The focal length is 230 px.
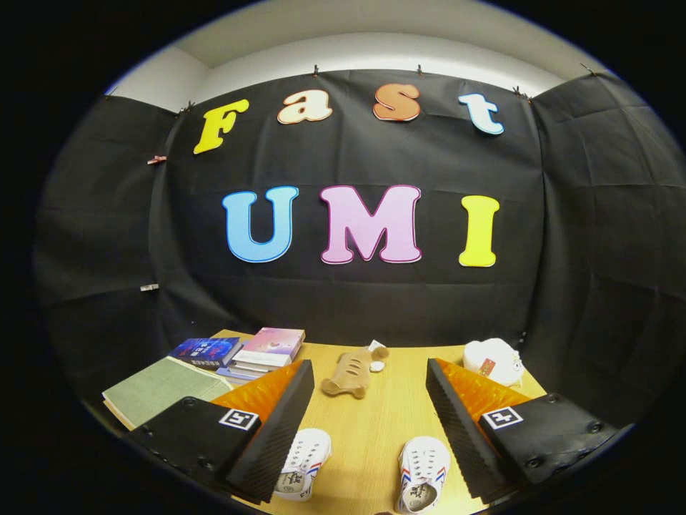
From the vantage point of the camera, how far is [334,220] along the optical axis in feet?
2.746

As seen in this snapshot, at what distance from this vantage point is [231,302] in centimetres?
95.2

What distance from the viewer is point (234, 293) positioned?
93.5 centimetres

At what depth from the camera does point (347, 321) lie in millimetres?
851

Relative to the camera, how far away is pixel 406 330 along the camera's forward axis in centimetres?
82.2

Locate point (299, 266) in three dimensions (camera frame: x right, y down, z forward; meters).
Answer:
(-0.163, 0.037, 0.868)

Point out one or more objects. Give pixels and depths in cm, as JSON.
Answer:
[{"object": "dark blue book", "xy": [206, 350], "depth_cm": 63.1}]

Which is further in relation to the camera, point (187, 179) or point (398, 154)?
point (187, 179)

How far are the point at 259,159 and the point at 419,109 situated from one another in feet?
2.345

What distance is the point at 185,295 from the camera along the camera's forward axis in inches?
38.67

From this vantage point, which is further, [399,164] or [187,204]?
[187,204]

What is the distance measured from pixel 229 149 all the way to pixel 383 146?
0.684m

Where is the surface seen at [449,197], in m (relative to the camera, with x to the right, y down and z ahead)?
(0.388, -0.261, 0.785)

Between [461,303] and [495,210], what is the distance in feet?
1.465

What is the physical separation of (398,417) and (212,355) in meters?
0.575

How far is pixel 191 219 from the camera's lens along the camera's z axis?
92.9 cm

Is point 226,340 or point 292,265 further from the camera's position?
point 292,265

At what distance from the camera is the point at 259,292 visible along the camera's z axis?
0.909m
